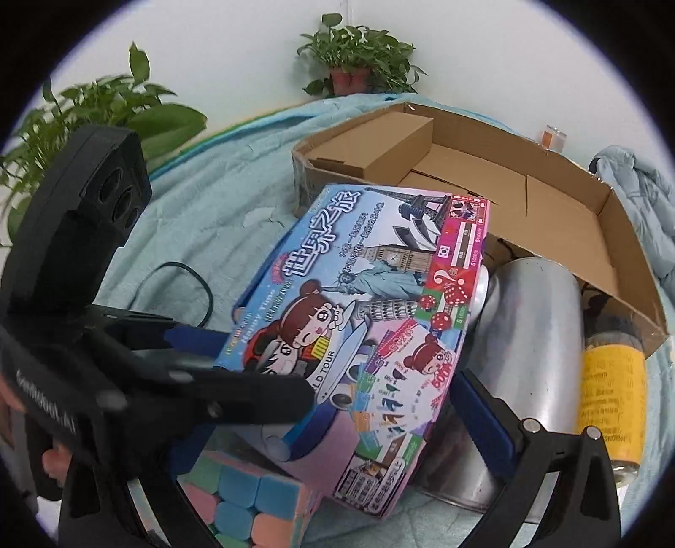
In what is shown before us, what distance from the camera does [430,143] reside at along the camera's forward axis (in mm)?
368

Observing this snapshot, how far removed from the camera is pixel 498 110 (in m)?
0.624

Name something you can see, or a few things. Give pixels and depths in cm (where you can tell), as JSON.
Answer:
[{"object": "yellow-labelled bottle", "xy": [612, 380]}, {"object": "potted plant", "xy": [359, 55]}, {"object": "open cardboard box", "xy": [523, 186], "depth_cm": 32.3}, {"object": "shiny metal can", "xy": [532, 337]}, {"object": "pastel puzzle cube", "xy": [245, 502]}]

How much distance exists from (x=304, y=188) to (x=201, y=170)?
0.225 m

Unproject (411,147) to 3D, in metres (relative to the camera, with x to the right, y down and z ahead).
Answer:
(0.092, -0.191, 0.305)

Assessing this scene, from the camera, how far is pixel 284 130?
16.89 inches

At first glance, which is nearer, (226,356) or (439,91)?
(226,356)

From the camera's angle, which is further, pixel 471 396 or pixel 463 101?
pixel 463 101

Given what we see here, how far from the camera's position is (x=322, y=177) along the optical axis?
0.694 feet

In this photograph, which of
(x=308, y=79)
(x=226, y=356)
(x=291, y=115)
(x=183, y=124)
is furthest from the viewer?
(x=308, y=79)

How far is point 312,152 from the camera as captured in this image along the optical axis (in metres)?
0.242

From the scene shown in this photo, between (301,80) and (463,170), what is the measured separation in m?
0.735

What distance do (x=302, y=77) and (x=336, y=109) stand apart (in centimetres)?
40.6

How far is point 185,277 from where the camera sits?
0.733 ft

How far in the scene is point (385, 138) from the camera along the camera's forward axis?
27.4cm

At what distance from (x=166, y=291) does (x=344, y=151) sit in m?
0.235

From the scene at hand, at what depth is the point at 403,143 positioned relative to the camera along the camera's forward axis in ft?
0.918

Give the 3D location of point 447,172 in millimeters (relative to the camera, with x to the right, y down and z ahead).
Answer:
(153, -171, 332)
